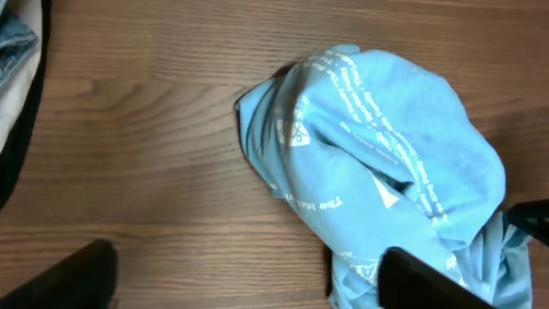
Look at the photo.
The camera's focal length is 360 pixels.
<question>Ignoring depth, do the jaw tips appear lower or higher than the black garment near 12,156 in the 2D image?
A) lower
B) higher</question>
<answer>A</answer>
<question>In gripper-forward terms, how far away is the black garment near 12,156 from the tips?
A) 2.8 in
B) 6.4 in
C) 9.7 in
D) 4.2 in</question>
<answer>B</answer>
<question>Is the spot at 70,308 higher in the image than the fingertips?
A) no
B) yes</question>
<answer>A</answer>
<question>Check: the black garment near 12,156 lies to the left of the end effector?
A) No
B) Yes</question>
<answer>B</answer>
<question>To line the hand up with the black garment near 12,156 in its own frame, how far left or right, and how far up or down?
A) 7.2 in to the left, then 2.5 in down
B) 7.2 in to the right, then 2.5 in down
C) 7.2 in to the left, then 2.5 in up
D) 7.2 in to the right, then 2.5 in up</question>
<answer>A</answer>
